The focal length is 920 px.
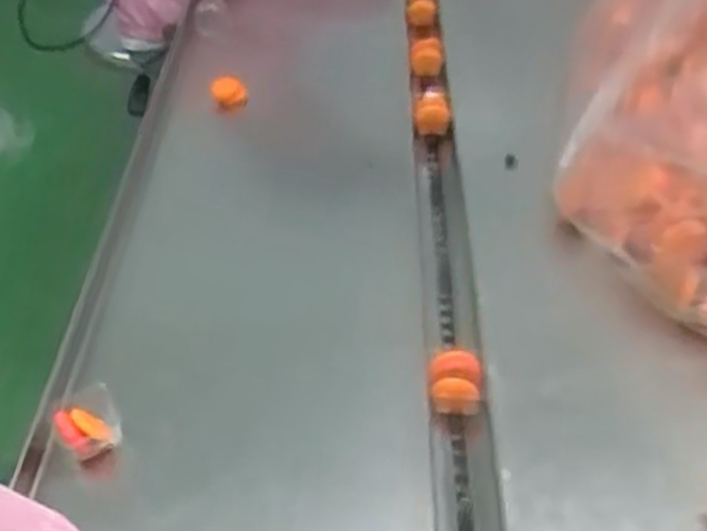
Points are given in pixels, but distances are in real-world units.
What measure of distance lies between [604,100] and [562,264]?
0.389ft

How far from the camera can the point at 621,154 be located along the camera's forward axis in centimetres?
59.6

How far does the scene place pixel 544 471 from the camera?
517 mm

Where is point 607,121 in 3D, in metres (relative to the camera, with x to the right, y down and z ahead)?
(0.171, -0.098, 0.644)

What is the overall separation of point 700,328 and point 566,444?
11.2 centimetres

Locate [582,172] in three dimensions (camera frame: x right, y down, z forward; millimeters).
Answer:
(150, -62, 629)

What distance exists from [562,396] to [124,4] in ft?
3.38

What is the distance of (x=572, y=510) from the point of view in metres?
0.51

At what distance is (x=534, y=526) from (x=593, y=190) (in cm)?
23.0

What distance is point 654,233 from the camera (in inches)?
22.95

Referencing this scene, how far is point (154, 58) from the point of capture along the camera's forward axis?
126.5 cm

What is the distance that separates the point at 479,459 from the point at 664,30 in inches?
12.22

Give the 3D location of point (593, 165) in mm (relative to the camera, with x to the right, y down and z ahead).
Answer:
(154, -66, 618)

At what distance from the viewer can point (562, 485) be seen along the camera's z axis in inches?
20.24

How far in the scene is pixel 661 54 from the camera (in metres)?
0.63

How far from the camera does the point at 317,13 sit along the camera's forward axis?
45.99 inches

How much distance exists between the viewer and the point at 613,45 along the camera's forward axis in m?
0.68

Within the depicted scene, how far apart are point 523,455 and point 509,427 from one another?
1.7 cm
